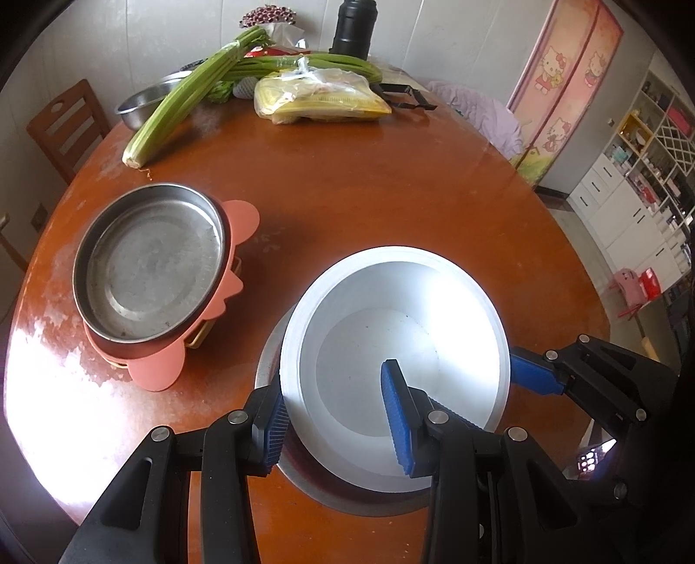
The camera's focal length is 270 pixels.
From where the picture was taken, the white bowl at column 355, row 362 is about 5.6 inches away.
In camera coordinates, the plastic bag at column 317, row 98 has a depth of 12.6 inches.
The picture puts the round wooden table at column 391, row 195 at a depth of 11.5 inches.
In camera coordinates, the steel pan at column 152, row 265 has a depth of 7.0 inches.
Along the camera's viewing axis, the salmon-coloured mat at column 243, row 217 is 7.6 inches out.
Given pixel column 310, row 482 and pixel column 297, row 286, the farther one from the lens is pixel column 297, row 286.
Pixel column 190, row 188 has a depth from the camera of 7.3 inches.
